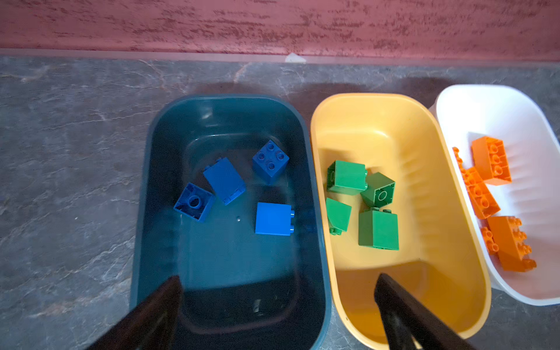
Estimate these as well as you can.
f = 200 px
To bring the blue square brick at 195,202 to the horizontal middle of the image, push it to the right.
The blue square brick at 195,202, when compared with the green lego at 378,234 in the photo, sits on the left.
Relative to the blue square brick at 195,202, the green brick at 339,210 is on the right in the image.
